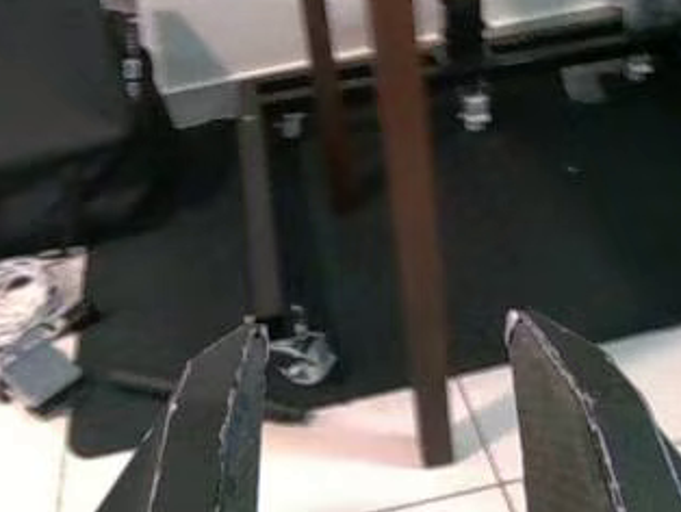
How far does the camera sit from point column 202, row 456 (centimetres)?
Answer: The scene depth at point column 202, row 456 is 8.1 centimetres.
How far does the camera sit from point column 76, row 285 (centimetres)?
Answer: The scene depth at point column 76, row 285 is 138.2 centimetres.
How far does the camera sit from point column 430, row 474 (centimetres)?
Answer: The scene depth at point column 430, row 474 is 103.2 centimetres.
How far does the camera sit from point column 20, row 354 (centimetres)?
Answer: The scene depth at point column 20, row 354 is 120.5 centimetres.
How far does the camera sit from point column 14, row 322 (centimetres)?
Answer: The scene depth at point column 14, row 322 is 131.7 centimetres.
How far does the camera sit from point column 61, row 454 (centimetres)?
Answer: The scene depth at point column 61, row 454 is 111.0 centimetres.
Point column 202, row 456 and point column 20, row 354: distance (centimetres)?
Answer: From point column 202, row 456 to point column 20, row 354 it is 120.7 centimetres.
